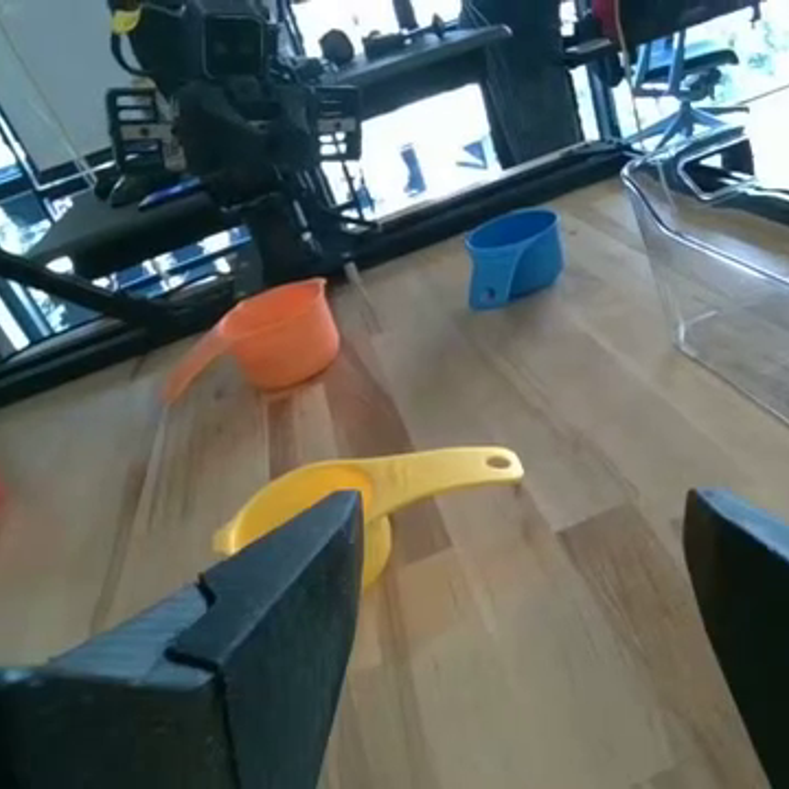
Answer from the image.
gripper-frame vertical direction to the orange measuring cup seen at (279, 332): Down.
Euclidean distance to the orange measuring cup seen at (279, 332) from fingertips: 43.3 centimetres.
